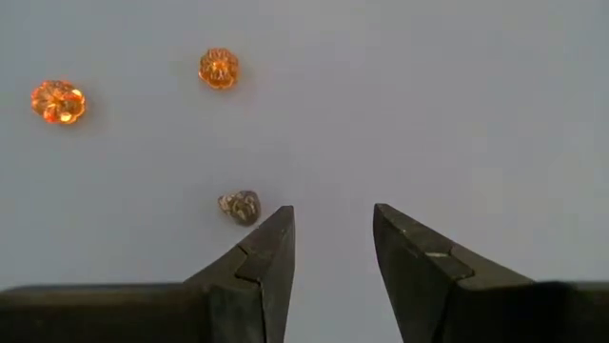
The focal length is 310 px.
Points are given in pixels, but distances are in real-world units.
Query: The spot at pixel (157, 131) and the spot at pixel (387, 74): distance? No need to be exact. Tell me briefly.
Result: About 151 mm, straight-line.
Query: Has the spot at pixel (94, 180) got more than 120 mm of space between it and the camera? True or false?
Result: True.
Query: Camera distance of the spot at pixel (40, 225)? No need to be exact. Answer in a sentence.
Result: Its depth is about 161 mm.
